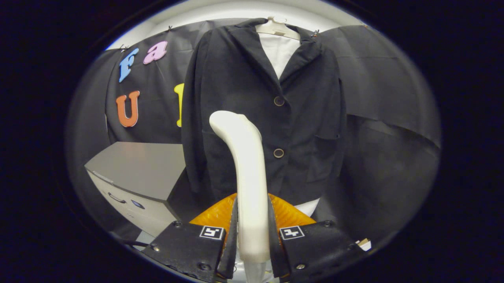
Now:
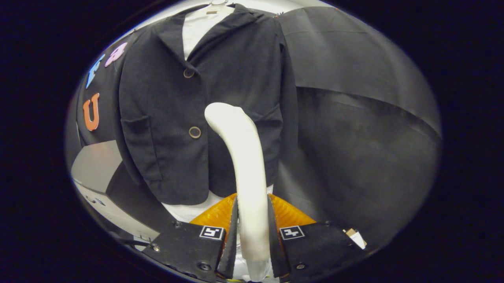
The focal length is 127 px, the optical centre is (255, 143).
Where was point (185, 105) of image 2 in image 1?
[275, 130]
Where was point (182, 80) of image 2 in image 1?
[272, 107]
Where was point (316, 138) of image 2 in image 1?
[353, 160]
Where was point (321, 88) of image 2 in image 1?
[361, 115]
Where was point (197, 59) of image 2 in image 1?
[285, 88]
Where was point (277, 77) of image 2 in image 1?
[337, 111]
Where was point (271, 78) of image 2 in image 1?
[334, 112]
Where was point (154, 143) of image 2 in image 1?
hidden
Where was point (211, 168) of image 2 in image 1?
[282, 182]
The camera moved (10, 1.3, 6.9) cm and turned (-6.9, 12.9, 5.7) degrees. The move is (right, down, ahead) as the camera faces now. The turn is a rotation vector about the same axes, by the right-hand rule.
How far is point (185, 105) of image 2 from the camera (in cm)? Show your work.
Same point in image 1: (275, 130)
Lens distortion: too large to triangulate
Depth ~ 19.0 cm
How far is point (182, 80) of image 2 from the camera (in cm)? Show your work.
Same point in image 1: (272, 107)
Lens distortion: too large to triangulate
Depth ~ 16.8 cm
